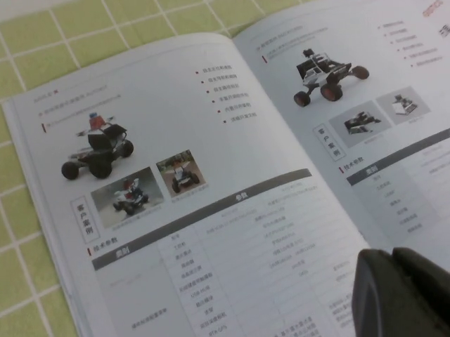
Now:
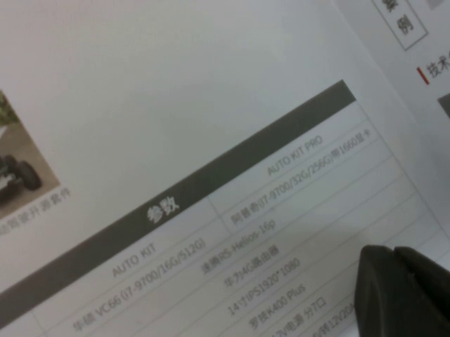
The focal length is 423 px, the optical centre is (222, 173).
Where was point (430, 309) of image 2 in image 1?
on the gripper
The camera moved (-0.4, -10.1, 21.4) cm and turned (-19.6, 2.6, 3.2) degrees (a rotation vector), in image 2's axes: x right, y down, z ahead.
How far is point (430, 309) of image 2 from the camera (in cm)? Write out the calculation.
Match in image 1: it moves with the camera, so can't triangulate
Estimated depth ≈ 7.9 cm
